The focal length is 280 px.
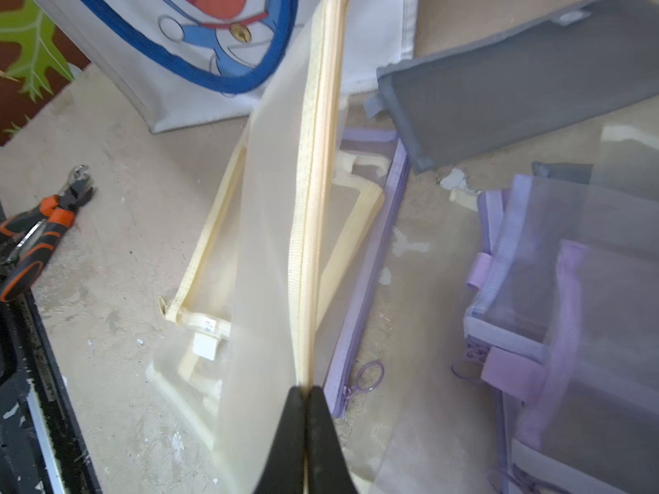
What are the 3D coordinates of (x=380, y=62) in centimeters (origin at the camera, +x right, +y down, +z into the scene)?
(4.9, -16.9, 27.9)

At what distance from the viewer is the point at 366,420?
199 millimetres

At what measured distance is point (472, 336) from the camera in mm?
174

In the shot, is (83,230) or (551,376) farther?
(83,230)

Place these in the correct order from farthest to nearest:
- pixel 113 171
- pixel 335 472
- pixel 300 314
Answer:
pixel 113 171 → pixel 300 314 → pixel 335 472

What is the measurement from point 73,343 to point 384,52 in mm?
412

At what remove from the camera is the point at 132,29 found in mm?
203

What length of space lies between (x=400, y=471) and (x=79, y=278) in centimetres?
35.6

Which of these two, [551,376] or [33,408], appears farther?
[33,408]

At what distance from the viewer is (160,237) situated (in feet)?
0.93

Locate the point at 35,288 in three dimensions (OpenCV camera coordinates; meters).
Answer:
(-0.345, 0.046, 0.291)

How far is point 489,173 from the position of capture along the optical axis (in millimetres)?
242

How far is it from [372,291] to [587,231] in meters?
0.14

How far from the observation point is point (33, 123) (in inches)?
15.64

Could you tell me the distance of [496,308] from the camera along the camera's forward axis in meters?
0.18

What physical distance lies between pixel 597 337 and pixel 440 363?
0.271ft

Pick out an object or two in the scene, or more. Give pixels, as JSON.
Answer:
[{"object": "pouch", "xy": [311, 214]}]

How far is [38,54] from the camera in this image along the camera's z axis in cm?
40.6
